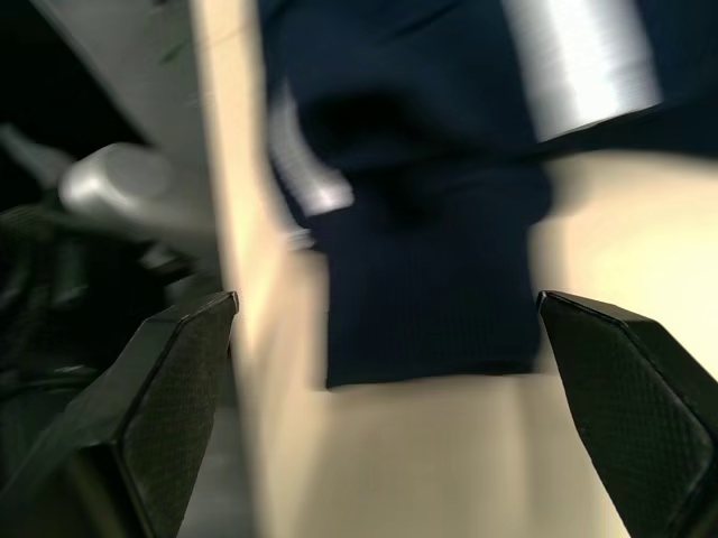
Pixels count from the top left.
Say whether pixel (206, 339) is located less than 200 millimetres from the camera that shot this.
yes
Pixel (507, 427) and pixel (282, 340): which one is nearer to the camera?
pixel (507, 427)
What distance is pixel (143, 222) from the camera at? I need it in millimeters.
393 millimetres
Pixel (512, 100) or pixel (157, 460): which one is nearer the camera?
pixel (157, 460)
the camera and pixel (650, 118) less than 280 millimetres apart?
yes
